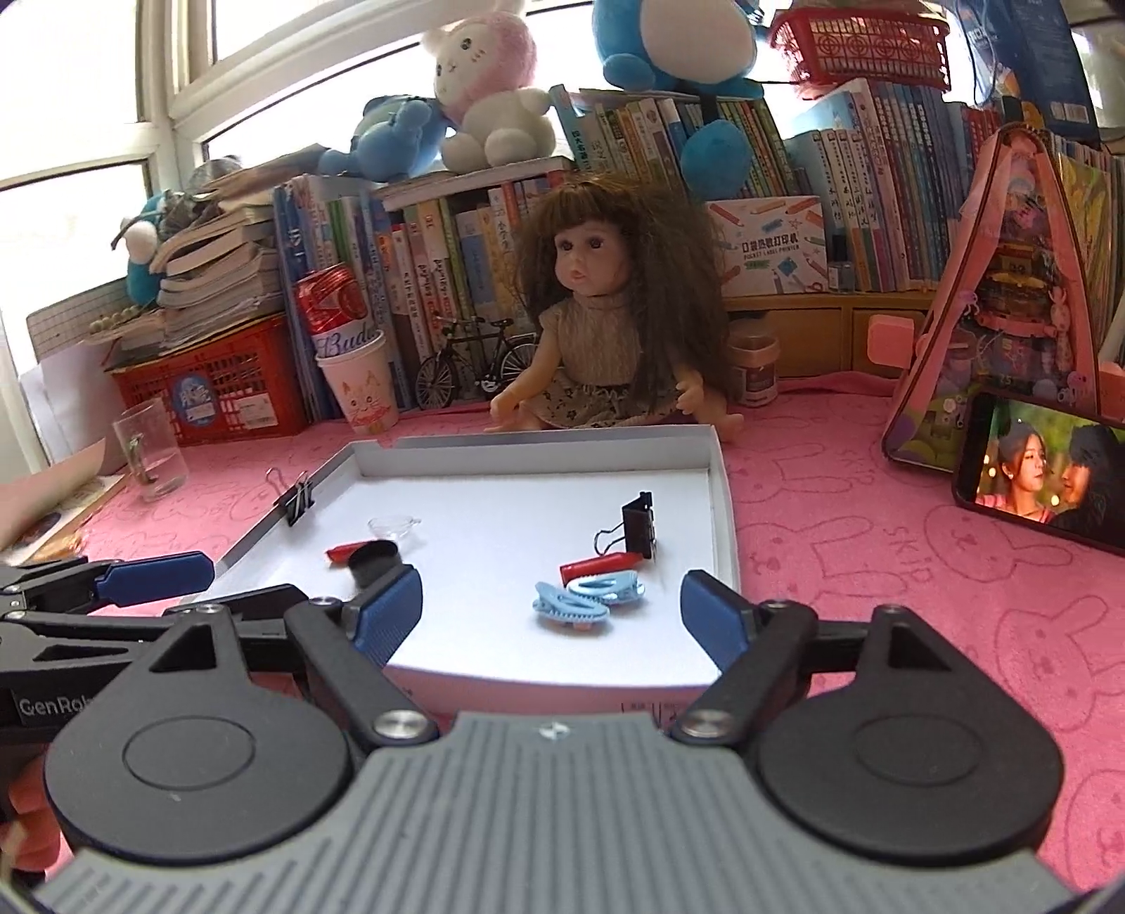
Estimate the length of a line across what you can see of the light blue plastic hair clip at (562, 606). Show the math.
Actual size ~ 3.4 cm
Endpoints: (538, 598), (604, 621)
Size in pixels = sqrt((604 - 538)**2 + (621 - 598)**2) = 70 px
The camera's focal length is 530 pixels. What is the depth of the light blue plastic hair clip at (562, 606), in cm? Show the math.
Depth = focal length * actual size / size in pixels = 530 * 3.4 / 70 = 25.7 cm
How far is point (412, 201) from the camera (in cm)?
50.8
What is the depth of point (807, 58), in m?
0.396
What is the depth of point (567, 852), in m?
0.037
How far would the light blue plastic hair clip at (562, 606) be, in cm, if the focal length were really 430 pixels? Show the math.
Depth = focal length * actual size / size in pixels = 430 * 3.4 / 70 = 20.9 cm
